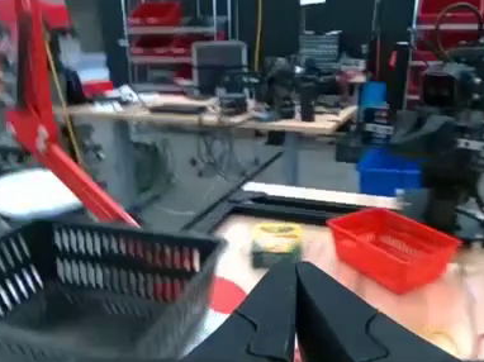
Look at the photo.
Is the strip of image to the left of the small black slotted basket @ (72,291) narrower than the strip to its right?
yes
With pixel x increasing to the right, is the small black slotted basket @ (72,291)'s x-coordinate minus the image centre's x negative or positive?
negative
